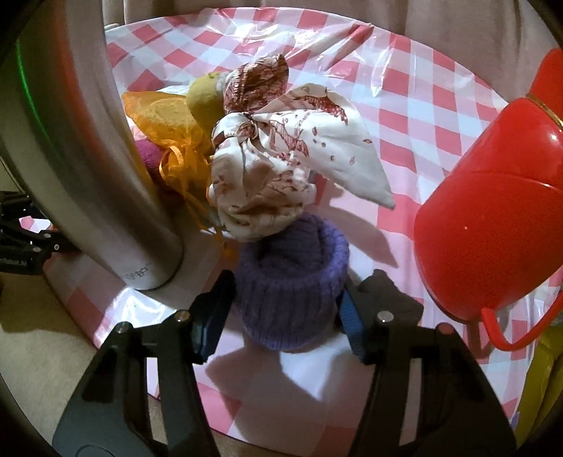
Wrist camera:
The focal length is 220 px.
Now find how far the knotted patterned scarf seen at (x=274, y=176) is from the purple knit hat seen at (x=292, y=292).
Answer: Around 2.0 in, point to point.
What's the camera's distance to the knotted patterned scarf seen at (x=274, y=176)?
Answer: Estimated at 3.6 in.
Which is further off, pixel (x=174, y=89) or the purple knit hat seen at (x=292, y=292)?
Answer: pixel (x=174, y=89)
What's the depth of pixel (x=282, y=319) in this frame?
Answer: Its depth is about 3.5 in.
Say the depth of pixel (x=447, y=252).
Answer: About 4.8 in from the camera.
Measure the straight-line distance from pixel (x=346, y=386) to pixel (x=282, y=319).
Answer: Looks like 3.0 in.
